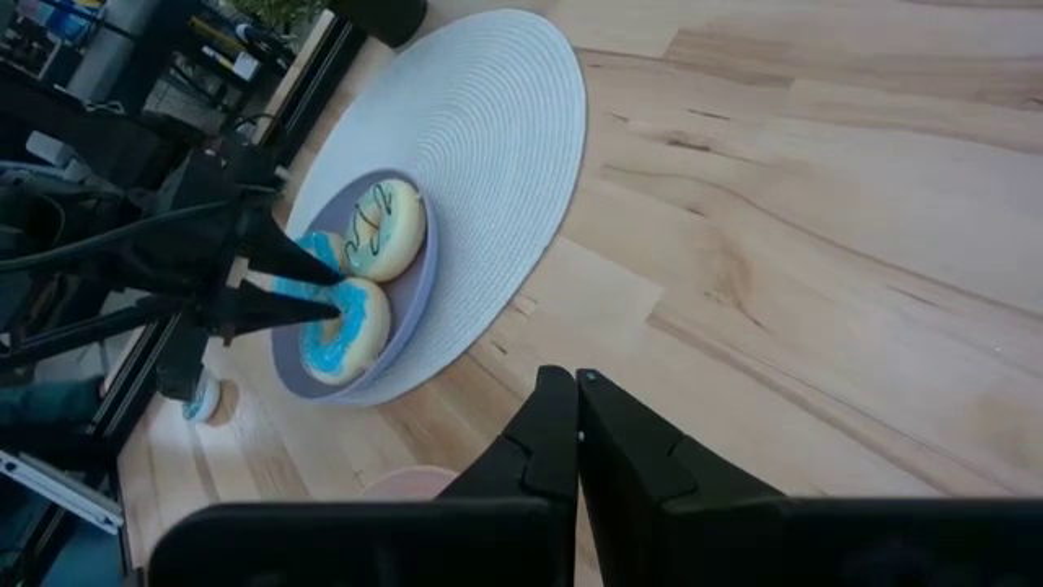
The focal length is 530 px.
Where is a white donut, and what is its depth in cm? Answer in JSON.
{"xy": [388, 219], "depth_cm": 39.6}
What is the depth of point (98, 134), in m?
0.509
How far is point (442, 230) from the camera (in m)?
0.411
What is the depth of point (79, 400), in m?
0.674
